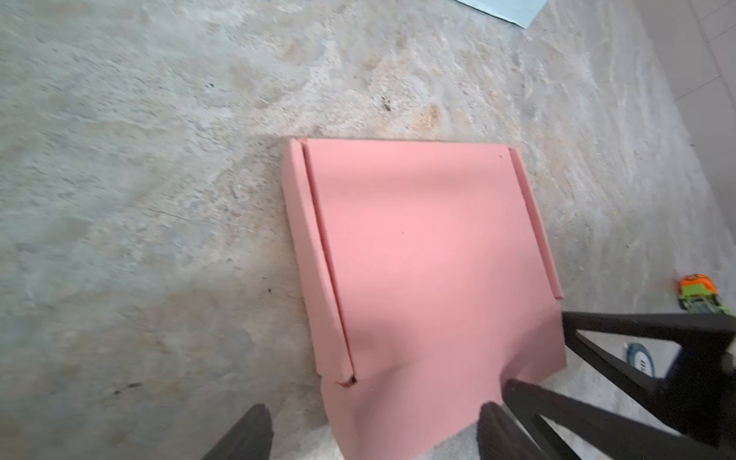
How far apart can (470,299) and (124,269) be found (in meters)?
0.166

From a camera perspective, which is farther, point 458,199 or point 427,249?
point 458,199

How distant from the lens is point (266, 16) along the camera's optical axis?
203 mm

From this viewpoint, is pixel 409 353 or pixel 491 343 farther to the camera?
pixel 491 343

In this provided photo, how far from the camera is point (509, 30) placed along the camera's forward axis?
0.332 m

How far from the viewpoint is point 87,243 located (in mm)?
130

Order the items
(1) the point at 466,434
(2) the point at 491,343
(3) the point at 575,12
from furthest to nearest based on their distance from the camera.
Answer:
1. (3) the point at 575,12
2. (1) the point at 466,434
3. (2) the point at 491,343

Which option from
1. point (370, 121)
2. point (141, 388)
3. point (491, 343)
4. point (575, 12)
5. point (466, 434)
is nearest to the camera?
point (141, 388)

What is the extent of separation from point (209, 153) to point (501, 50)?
0.302 metres

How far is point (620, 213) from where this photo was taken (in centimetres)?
33.1

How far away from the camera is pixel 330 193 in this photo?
0.140m

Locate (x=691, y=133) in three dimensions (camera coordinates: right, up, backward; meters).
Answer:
(0.591, 0.164, -0.541)

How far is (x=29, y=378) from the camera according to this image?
11.1 cm

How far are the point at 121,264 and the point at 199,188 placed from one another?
46mm

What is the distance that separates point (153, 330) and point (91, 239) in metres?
0.045

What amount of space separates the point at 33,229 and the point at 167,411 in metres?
0.089

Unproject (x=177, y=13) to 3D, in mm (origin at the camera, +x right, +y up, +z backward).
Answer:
(-107, 114, -178)

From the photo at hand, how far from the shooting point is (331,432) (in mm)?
147

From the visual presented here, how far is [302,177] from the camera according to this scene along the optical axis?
0.139m

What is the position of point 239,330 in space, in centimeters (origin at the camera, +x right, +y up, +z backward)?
(-6.3, -4.6, -14.4)

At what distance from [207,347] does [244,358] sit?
17 mm

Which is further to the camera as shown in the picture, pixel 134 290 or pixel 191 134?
pixel 191 134

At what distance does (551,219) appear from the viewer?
274 millimetres
